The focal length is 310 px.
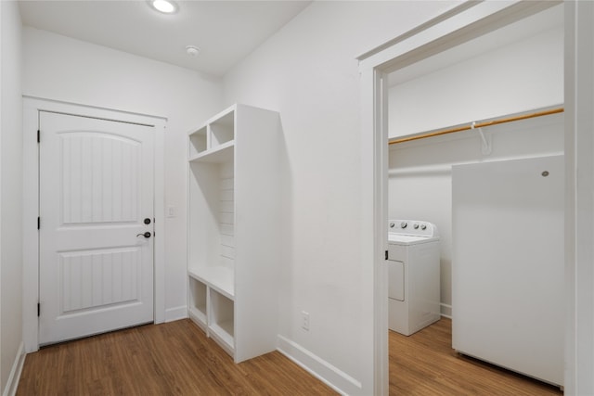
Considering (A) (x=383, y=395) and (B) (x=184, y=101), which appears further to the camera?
(B) (x=184, y=101)

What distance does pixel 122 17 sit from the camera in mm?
2369

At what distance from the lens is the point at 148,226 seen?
119 inches

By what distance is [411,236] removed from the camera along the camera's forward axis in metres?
3.26

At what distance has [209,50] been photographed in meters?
2.90

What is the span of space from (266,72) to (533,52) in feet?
7.20

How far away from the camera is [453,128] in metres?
3.00

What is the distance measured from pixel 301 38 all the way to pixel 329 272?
1.72 metres

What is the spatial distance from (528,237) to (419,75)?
2078mm

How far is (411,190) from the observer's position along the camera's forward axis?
11.6 ft

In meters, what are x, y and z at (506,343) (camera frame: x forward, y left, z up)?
(2.12, -1.44, -1.00)

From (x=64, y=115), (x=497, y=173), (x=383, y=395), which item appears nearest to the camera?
(x=383, y=395)

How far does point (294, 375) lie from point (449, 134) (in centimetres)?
264

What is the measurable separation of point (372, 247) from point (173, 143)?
239 cm

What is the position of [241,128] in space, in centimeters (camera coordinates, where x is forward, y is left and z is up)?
(232, 42, 52)

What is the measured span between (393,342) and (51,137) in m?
3.37

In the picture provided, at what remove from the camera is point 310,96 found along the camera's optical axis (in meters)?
2.21

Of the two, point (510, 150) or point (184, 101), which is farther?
point (184, 101)

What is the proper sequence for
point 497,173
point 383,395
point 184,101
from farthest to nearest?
point 184,101, point 497,173, point 383,395

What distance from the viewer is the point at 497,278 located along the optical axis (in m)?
2.16

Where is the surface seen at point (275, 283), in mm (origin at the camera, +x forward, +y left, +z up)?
(2482, 175, -686)

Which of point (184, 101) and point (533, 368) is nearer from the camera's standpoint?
point (533, 368)

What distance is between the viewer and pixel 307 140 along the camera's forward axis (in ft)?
7.32
